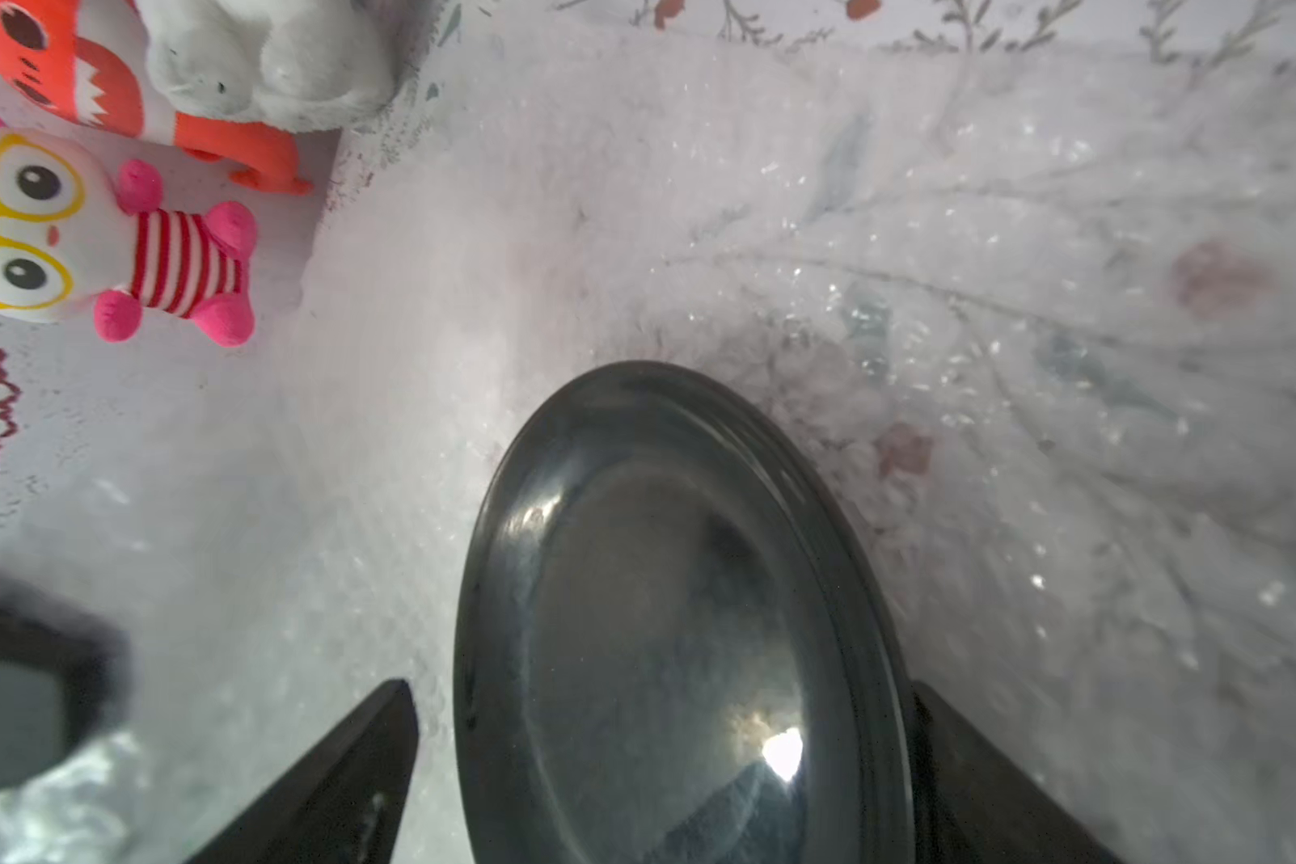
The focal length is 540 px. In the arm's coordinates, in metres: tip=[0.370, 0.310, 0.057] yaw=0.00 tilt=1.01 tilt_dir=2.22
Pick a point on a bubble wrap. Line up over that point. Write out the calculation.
Bubble wrap: at (1061, 284)
Spot straight below the gripper: (746, 694)
Gap right in the picture ≈ 0.064 m
Gap up in the picture ≈ 0.070 m
Picture right, in the arm's axes = (cos(yaw), sin(yaw)) = (cos(0.00), sin(0.00)) = (1.000, 0.000)
Picture up, in the arm's axes = (-sin(yaw), cos(yaw)) = (0.000, 1.000)
Move = gap right · picture right + gap up · picture up = 0.064 · (1.000, 0.000) + 0.070 · (0.000, 1.000) = (0.064, 0.070) m
Goal = tip + move = (0.370, 0.310) + (0.064, 0.070) = (0.434, 0.380) m
Distance to move = √(0.064² + 0.070²) = 0.095 m
Already lined up (within 0.02 m)? 0.095 ≥ 0.02, so no
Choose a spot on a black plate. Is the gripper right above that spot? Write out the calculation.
Black plate: at (685, 701)
Spot straight below the gripper: (746, 694)
Gap right in the picture ≈ -0.017 m
Gap up in the picture ≈ -0.003 m
Picture right, in the arm's axes = (cos(yaw), sin(yaw)) = (cos(0.00), sin(0.00)) = (1.000, 0.000)
Picture up, in the arm's axes = (-sin(yaw), cos(yaw)) = (0.000, 1.000)
Move = gap right · picture right + gap up · picture up = -0.017 · (1.000, 0.000) + (-0.003) · (0.000, 1.000) = (-0.017, -0.003) m
Goal = tip + move = (0.370, 0.310) + (-0.017, -0.003) = (0.353, 0.307) m
Distance to move = √((-0.017)² + (-0.003)²) = 0.017 m
Lined up (within 0.02 m)? 0.017 < 0.02, so yes
